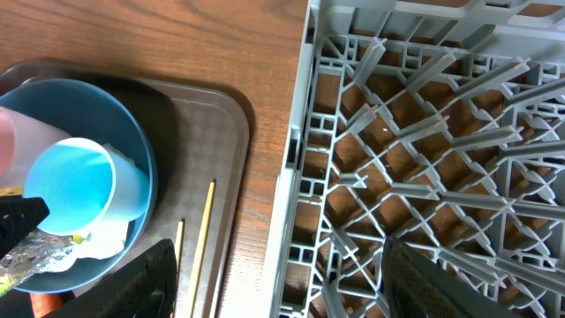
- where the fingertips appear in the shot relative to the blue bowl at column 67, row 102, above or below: Below
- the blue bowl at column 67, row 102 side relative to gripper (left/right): Left
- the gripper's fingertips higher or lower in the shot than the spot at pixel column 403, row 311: Higher
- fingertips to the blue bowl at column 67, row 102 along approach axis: 223 millimeters
